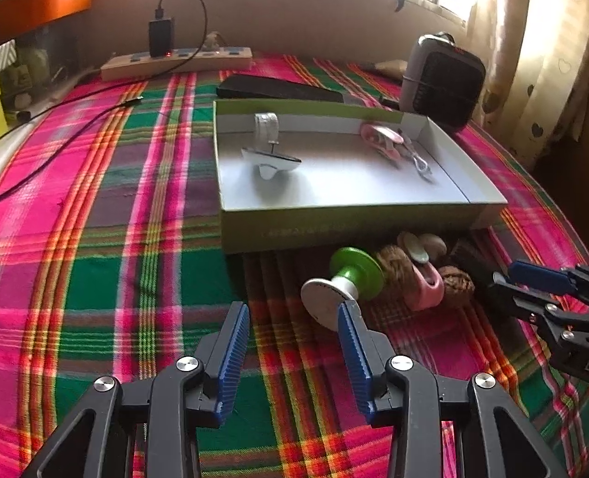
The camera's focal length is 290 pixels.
Of pixel column 243, row 171 and pixel column 362, row 121, the lower depth value goes to pixel column 243, row 171.
The 3D distance between pixel column 362, row 121 and pixel column 339, row 163 comes to 7 cm.
Measured from the camera, pixel column 169, row 321 is 14 cm away.
Depth-wise, of pixel column 199, row 444 and pixel column 339, row 163, the nearer is pixel column 199, row 444.
In the depth comparison of pixel column 297, row 117 and pixel column 321, row 325, the closer one is pixel column 321, row 325.
The actual distance between pixel column 169, row 321 and pixel column 321, row 325 is close to 8 cm.
